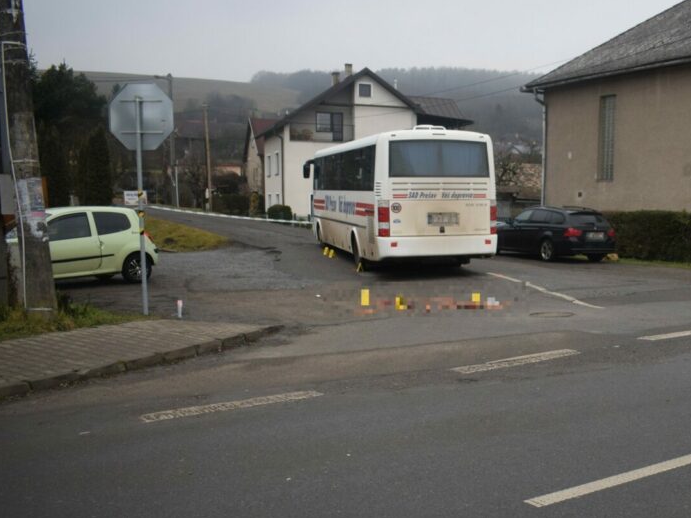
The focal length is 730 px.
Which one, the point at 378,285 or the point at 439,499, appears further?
the point at 378,285

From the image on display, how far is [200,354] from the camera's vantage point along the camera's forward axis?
8831 millimetres

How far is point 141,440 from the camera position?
18.2ft

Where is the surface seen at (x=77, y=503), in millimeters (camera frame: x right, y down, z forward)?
(-1595, 1455, 4343)

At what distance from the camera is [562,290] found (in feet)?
47.2

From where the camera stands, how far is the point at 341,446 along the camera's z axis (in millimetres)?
5303

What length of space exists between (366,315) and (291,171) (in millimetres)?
40712

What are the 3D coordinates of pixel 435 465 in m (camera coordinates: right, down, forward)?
(0.60, 1.38, 4.86)

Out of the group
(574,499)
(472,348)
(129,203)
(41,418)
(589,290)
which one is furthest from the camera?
(589,290)

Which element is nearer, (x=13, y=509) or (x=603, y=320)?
(x=13, y=509)

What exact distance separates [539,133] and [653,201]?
24.8 metres

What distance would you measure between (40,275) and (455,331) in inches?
223

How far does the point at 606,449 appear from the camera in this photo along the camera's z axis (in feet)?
16.8

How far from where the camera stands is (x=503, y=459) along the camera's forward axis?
4.97 metres

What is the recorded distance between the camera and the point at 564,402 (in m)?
6.39

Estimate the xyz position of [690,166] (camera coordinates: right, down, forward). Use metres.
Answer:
(11.47, -3.08, 24.24)

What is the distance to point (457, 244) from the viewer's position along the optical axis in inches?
619

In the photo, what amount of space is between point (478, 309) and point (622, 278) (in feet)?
18.7

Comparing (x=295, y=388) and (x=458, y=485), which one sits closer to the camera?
(x=458, y=485)

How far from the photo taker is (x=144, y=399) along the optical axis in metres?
6.84

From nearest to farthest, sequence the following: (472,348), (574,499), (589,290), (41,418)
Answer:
(574,499) < (41,418) < (472,348) < (589,290)

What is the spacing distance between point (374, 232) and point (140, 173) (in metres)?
6.20

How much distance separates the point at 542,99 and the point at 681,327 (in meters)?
22.8
